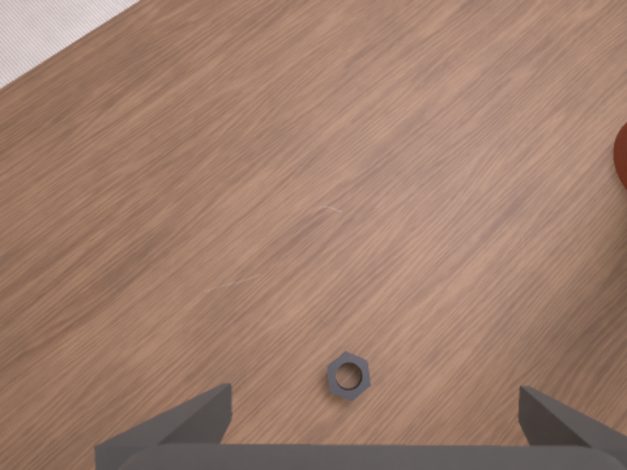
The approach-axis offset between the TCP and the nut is 11 cm.
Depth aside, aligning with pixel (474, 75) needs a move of 8 cm to the right and 17 cm up.
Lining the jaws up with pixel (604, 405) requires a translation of 15 cm to the right and 7 cm down.
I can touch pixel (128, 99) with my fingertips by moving 18 cm to the left, 14 cm up and 17 cm forward.
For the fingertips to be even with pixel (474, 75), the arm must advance 20 cm.
